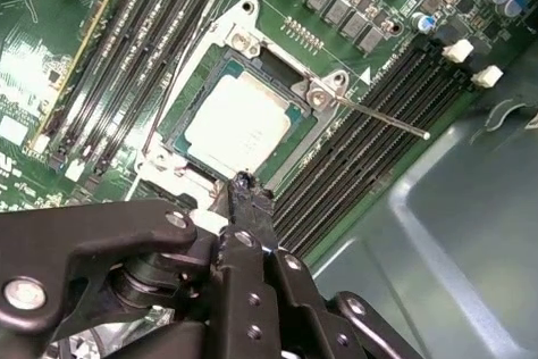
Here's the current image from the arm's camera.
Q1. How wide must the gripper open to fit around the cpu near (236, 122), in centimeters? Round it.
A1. That'd be about 4 cm.

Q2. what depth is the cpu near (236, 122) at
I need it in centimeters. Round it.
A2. 22 cm or so.

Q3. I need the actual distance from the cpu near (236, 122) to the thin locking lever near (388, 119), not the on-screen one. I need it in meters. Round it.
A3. Estimated: 0.08 m.

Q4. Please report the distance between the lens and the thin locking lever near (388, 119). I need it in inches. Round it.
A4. 9 in from the camera.

